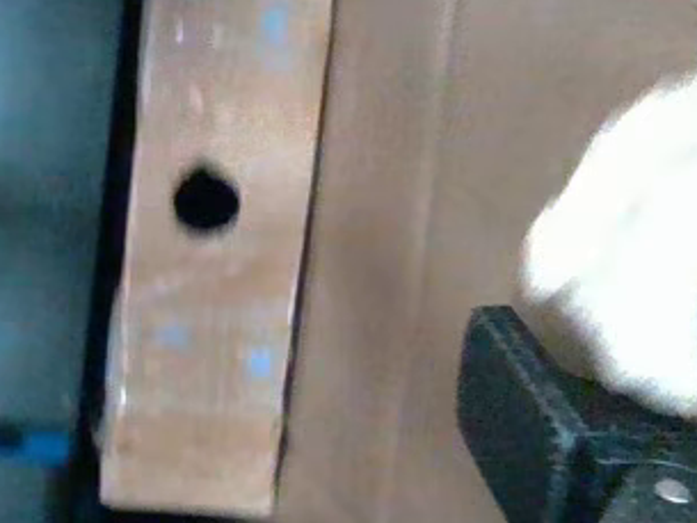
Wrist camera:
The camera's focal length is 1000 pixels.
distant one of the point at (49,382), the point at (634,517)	The point at (49,382)
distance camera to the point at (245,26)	10.4 inches
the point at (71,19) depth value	10.9 inches
